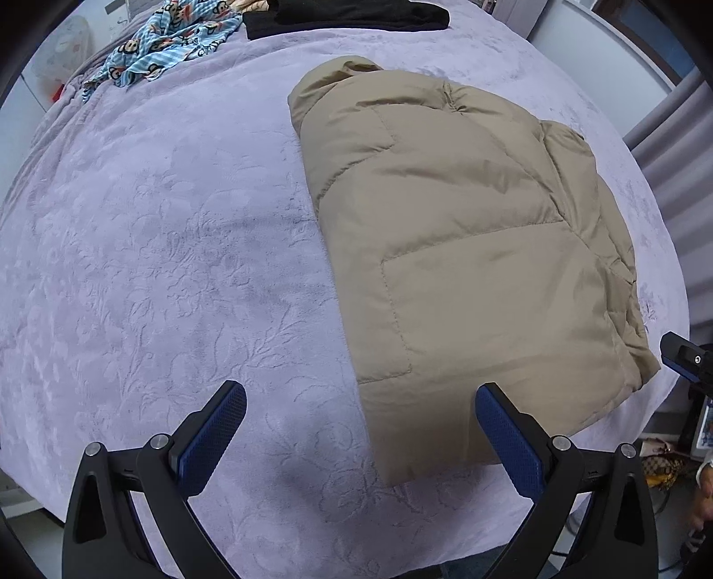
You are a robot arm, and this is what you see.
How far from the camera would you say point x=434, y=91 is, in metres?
approximately 0.168 m

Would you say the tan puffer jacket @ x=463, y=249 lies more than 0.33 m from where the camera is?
no

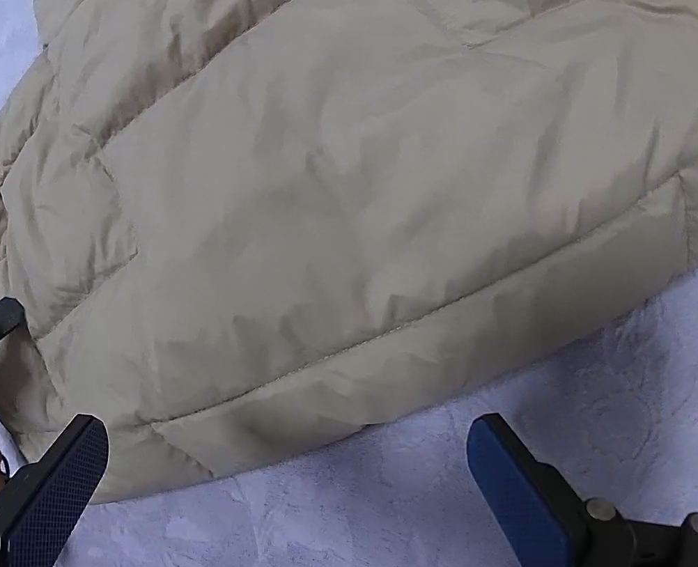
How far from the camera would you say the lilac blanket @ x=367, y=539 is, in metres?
approximately 0.166 m

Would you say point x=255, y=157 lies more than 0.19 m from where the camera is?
no

